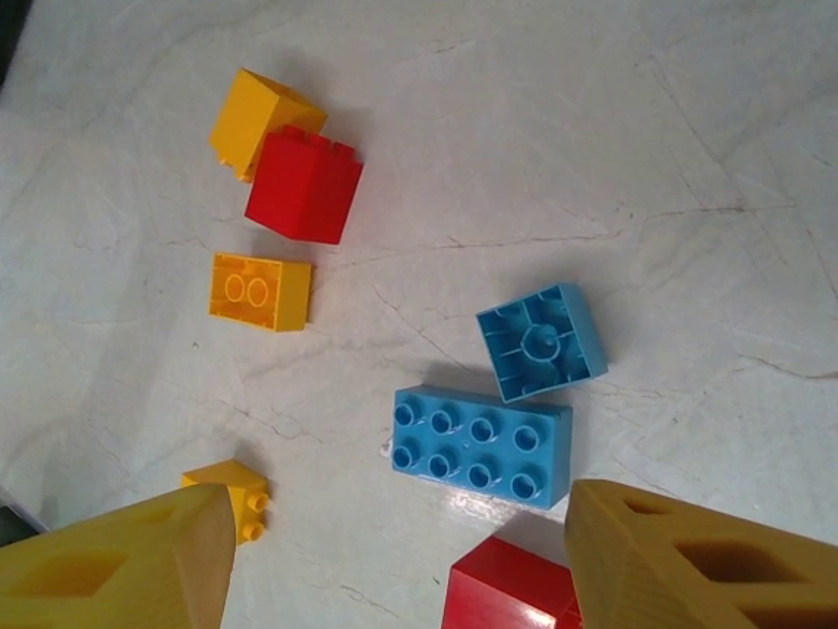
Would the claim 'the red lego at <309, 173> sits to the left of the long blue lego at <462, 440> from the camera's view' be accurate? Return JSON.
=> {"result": "yes"}
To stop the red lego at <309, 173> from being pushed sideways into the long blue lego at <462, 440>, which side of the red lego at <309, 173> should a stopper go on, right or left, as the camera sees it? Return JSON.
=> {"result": "right"}
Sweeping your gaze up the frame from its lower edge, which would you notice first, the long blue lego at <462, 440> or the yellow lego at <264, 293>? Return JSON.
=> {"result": "the long blue lego"}
